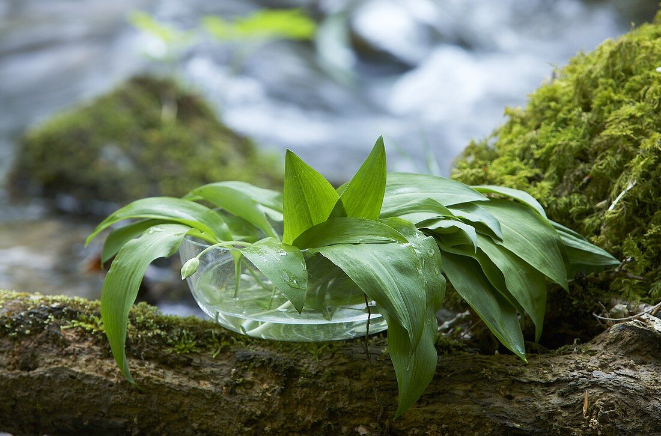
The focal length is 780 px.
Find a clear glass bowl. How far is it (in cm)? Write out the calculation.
Pixel: (272, 305)
Endpoints: (189, 280), (385, 323)
Apparent size = √((385 - 189)² + (323 - 280)²) = 201 px
Real size ≈ 16.7 cm
Distance from the camera = focal length × real size / apparent size = 780 × 16.7 / 201 = 64.8 cm
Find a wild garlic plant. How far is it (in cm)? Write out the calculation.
Pixel: (369, 252)
Endpoints: (91, 236), (615, 264)
Apparent size = √((615 - 91)² + (264 - 236)²) = 525 px
Real size ≈ 41.5 cm
Distance from the camera = focal length × real size / apparent size = 780 × 41.5 / 525 = 61.7 cm
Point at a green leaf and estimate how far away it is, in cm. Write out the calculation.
Pixel: (131, 281)
Endpoints: (113, 355), (160, 224)
Apparent size = √((160 - 113)² + (355 - 224)²) = 139 px
Real size ≈ 10.7 cm
Distance from the camera = focal length × real size / apparent size = 780 × 10.7 / 139 = 60.0 cm
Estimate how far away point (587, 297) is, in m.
0.694
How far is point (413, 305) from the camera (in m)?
0.556
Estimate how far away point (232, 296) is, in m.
0.656
